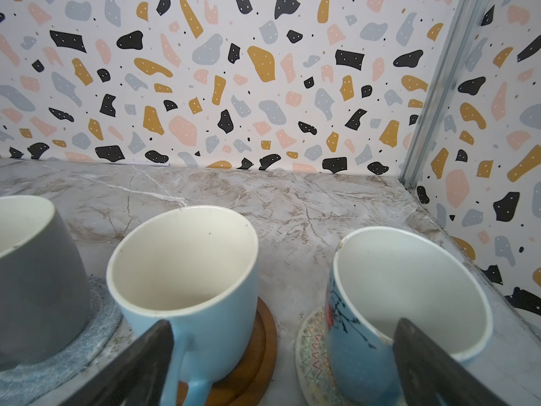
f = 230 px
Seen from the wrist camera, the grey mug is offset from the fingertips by 6.2 inches to the left.
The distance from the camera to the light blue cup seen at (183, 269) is 7.1 inches.
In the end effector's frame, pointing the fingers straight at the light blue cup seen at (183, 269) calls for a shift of 3.0 inches to the left and 1.5 inches down.
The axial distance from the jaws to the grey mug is 1.8 inches.
